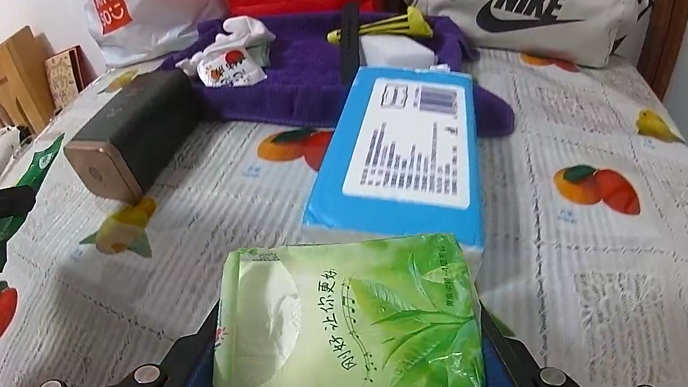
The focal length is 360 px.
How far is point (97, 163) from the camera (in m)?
0.24
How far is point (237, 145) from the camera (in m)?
0.31
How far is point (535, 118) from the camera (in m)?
0.30
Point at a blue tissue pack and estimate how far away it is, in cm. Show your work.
Position in the image: (407, 152)
Edges: (331, 140), (480, 169)
Size in pixels = sqrt((480 - 331)**2 + (169 - 140)**2) = 152 px
True size ~ 8.6 cm
Distance from the camera = focal length * true size / size in pixels = 360 * 8.6 / 152 = 20.4 cm
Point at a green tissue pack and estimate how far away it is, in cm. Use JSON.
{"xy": [349, 333], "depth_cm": 9.3}
